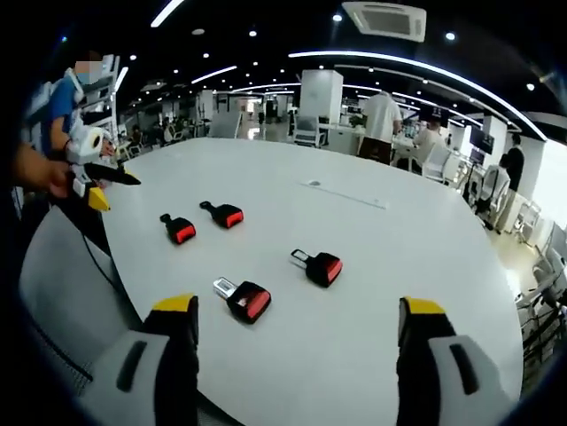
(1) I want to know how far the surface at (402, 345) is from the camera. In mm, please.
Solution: 63 mm
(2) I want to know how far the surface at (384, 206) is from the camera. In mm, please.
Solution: 520 mm
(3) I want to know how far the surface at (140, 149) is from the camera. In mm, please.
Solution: 3620 mm
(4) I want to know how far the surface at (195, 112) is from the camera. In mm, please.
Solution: 5478 mm
